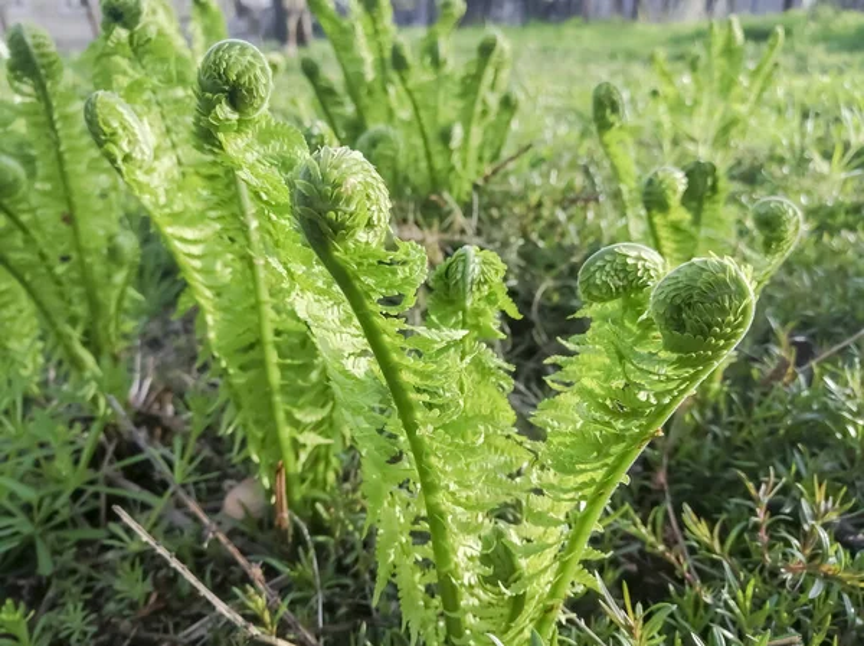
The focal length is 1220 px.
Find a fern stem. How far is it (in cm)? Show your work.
Location: (267, 341)
Endpoints: (235, 174), (293, 508)
Size in the image = sqrt((293 - 235)^2 + (508 - 174)^2) = 339 px
Physical size ≈ 15.5 cm
Depth = focal length * physical size / size in the image = 1220 * 15.5 / 339 = 55.8 cm
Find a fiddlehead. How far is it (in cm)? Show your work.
Location: (363, 282)
Endpoints: (329, 148), (458, 636)
Size in the image = sqrt((458 - 329)^2 + (636 - 148)^2) = 505 px
Physical size ≈ 16.5 cm
Depth = focal length * physical size / size in the image = 1220 * 16.5 / 505 = 39.9 cm
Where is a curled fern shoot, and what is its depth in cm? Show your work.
Location: (631, 377)
Endpoints: (536, 628), (689, 262)
Size in the image = sqrt((689 - 536)^2 + (628 - 262)^2) = 397 px
Physical size ≈ 14.2 cm
Depth = focal length * physical size / size in the image = 1220 * 14.2 / 397 = 43.6 cm
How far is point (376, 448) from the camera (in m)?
0.47
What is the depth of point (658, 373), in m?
0.42
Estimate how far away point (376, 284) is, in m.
0.41
